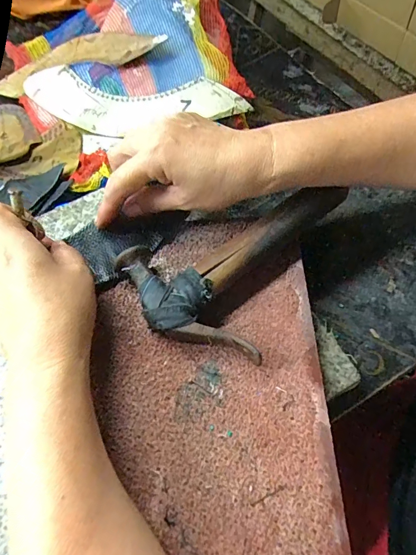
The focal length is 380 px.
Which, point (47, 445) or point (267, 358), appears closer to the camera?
point (47, 445)

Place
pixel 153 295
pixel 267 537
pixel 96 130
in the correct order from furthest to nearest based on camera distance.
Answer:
pixel 96 130 > pixel 153 295 > pixel 267 537

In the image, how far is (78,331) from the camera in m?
0.228

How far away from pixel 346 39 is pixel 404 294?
3.103ft

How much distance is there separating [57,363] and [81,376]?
0.052ft

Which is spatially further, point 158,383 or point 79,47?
point 79,47

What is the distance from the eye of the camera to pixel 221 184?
26.2 centimetres

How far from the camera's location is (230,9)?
546mm

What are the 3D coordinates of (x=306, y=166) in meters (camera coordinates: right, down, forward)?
(0.068, -0.076, 0.261)

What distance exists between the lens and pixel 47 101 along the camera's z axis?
1.430 feet

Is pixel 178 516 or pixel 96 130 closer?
pixel 178 516

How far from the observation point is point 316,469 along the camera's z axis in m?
0.226

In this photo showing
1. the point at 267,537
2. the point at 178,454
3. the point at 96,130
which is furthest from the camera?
the point at 96,130

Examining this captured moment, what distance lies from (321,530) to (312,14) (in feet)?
4.068

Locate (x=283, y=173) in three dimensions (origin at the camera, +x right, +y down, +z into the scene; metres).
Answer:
(0.052, -0.072, 0.261)

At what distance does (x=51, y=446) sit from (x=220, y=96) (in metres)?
0.361

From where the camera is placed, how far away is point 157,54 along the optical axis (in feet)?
1.370

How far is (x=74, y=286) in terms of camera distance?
240mm

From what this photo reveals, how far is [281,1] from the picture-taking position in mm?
1149

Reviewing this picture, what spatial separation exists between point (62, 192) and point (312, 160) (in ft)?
0.833

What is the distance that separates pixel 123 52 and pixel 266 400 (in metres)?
0.395

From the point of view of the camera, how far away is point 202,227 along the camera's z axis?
12.49 inches

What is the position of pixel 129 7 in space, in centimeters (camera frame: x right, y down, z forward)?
(-9.3, -32.0, 45.0)
